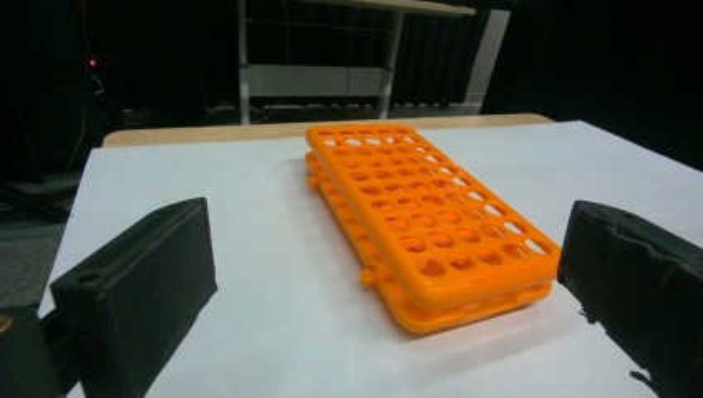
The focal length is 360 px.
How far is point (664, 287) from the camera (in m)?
0.062
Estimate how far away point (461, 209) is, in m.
0.281
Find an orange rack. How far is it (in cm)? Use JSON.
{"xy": [460, 261], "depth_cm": 23.5}
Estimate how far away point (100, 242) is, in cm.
26.8
